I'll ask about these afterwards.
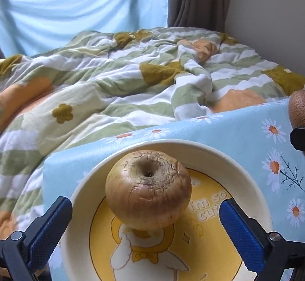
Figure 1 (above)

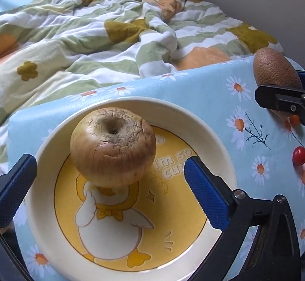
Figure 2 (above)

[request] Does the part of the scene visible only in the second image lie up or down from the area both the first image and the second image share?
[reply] Down
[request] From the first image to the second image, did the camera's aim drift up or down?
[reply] Down
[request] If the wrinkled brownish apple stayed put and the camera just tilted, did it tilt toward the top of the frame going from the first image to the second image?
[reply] No
